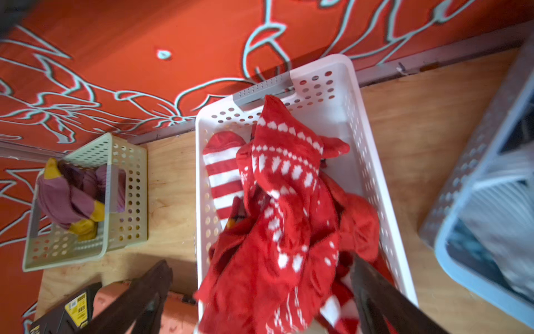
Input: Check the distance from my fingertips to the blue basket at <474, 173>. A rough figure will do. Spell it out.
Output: one hundred seventy-one millimetres
